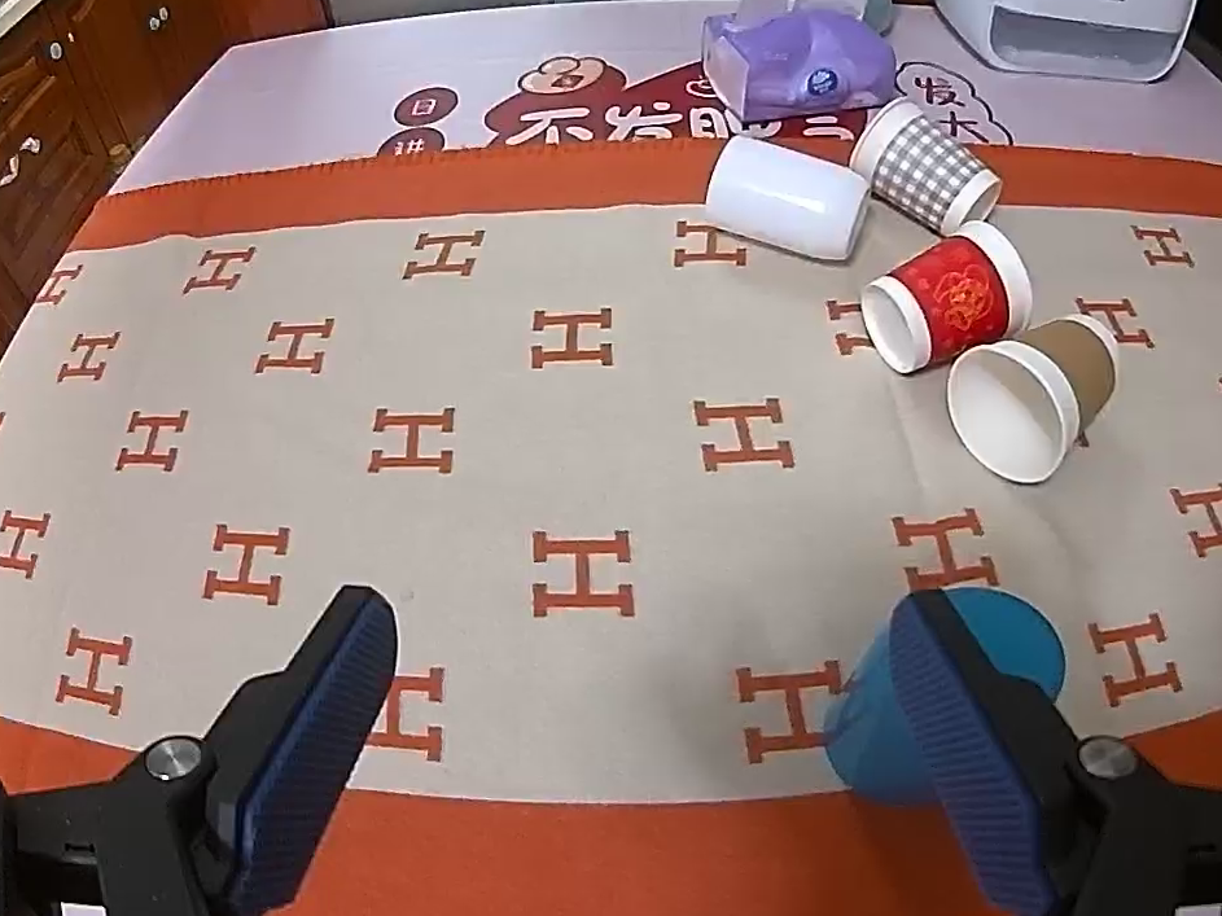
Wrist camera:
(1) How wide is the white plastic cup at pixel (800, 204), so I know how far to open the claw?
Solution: 0.065 m
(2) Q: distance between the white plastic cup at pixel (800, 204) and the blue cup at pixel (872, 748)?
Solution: 0.339 m
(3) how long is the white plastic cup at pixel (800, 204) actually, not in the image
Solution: 0.103 m
